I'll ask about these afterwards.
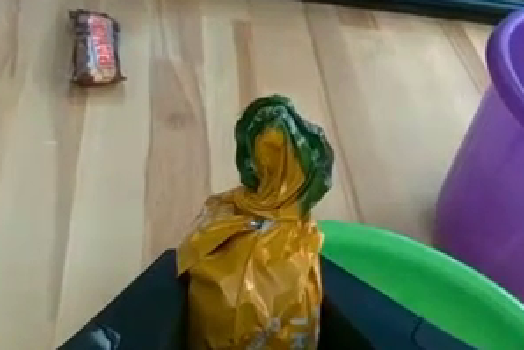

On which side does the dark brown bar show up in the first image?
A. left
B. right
A.
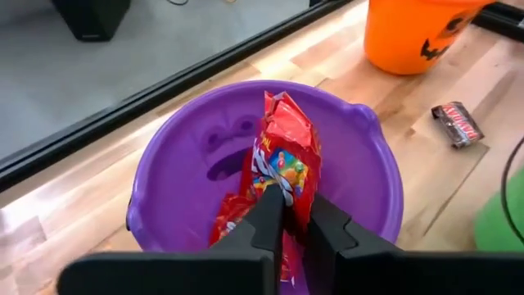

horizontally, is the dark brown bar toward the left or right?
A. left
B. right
B.
